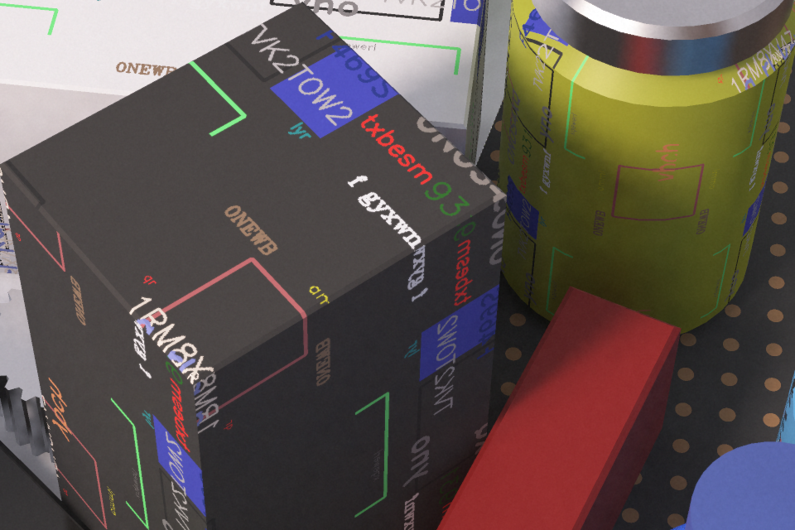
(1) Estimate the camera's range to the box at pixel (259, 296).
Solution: Roughly 41.4 centimetres.
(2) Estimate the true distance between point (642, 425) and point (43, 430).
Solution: Roughly 14.0 centimetres.
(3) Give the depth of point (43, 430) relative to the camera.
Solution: Roughly 53.0 centimetres.
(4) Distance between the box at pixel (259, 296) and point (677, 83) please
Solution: Roughly 12.1 centimetres.
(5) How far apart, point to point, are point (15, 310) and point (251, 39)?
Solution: Roughly 11.6 centimetres.
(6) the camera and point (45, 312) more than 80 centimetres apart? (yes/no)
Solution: No.
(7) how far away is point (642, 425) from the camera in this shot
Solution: Roughly 51.0 centimetres.
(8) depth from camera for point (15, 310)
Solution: Roughly 53.5 centimetres.
